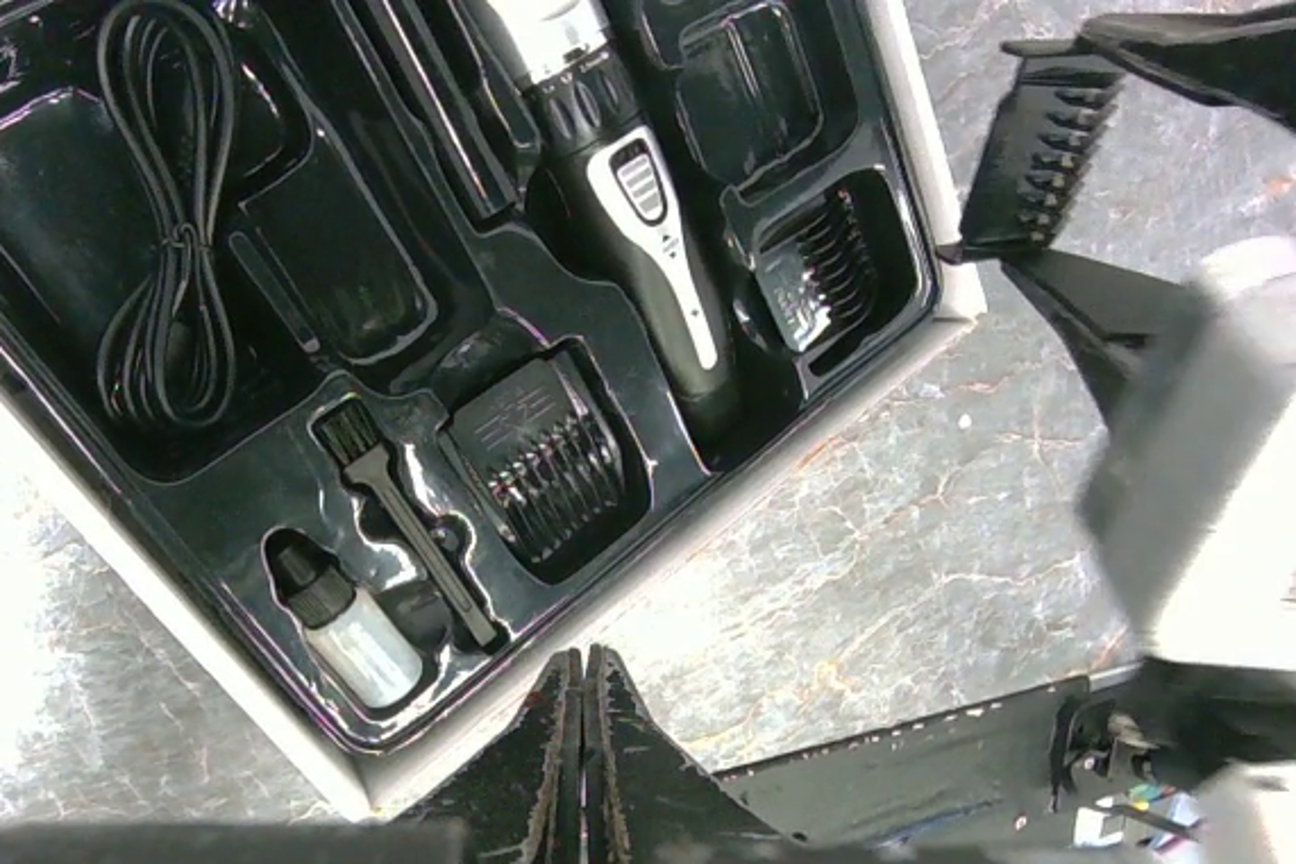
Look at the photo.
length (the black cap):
24 mm
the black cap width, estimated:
16 mm
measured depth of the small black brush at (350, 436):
230 mm
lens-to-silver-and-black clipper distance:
233 mm
